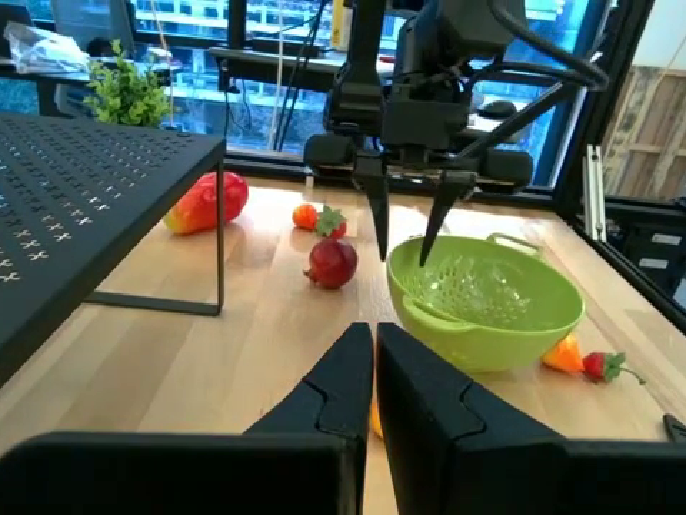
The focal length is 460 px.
Q1. Camera-to-pixel x=435, y=72 range in inches? Just the number.
A1. 15

Q2. Which is the far one, pixel x=22, y=23 or pixel x=622, y=389?
A2. pixel x=22, y=23

Q3. Work out how far pixel x=56, y=47 is from the camera's viewpoint. Give it in inches. Just the number.
A3. 79

Q4. Pixel x=682, y=106 is it farther from camera than pixel x=143, y=478? Return a boolean.
A4. True

